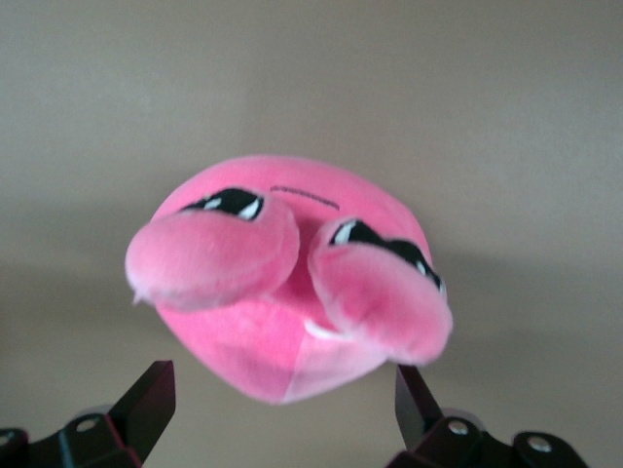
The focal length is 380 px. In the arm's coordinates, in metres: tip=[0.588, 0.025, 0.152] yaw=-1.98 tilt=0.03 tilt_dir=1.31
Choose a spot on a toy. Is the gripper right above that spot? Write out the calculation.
Toy: at (286, 270)
Going straight down, the gripper lands at: (292, 356)
Offset right in the picture ≈ 0.002 m
Offset up in the picture ≈ 0.050 m
Picture right, in the arm's axes = (cos(yaw), sin(yaw)) = (cos(-1.98), sin(-1.98)) = (-0.398, -0.917)
Picture up, in the arm's axes = (-sin(yaw), cos(yaw)) = (0.917, -0.398)
Move = offset right × picture right + offset up × picture up = 0.002 × (-0.398, -0.917) + 0.050 × (0.917, -0.398) = (0.045, -0.022) m
New position = tip + move = (0.588, 0.025) + (0.045, -0.022) = (0.633, 0.003) m
Length of the move = √(0.045² + (-0.022)²) = 0.050 m
Lined up (within 0.02 m)? 0.050 ≥ 0.02, so no
